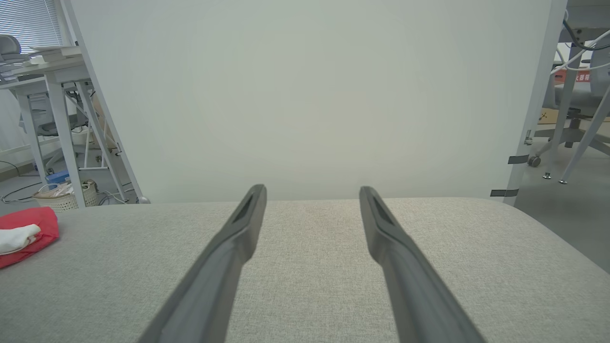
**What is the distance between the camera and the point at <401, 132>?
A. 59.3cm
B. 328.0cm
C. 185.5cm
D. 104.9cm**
A

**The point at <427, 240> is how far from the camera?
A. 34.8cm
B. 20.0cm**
A

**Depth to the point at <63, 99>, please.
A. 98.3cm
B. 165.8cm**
A

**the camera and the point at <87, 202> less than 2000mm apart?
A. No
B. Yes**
B

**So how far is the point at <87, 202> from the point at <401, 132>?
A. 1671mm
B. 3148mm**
A

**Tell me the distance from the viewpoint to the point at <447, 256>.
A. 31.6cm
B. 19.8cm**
A

